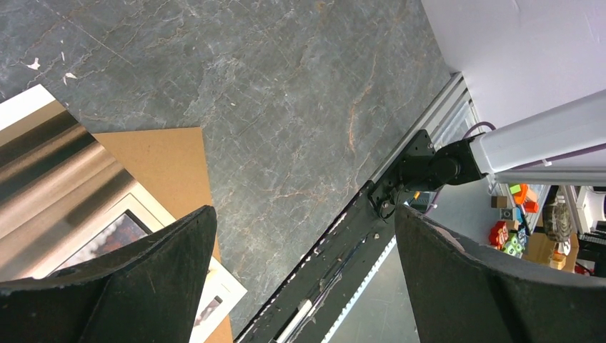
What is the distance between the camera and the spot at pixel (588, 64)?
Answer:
About 54.6 cm.
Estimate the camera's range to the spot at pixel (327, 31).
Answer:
About 46.5 cm.
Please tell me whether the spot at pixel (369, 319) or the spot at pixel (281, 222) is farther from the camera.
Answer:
The spot at pixel (369, 319).
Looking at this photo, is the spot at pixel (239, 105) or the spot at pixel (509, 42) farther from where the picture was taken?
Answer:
The spot at pixel (509, 42).
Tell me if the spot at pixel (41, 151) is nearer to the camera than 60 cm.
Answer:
Yes.
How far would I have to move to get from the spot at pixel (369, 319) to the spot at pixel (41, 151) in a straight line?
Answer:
About 49.5 cm.
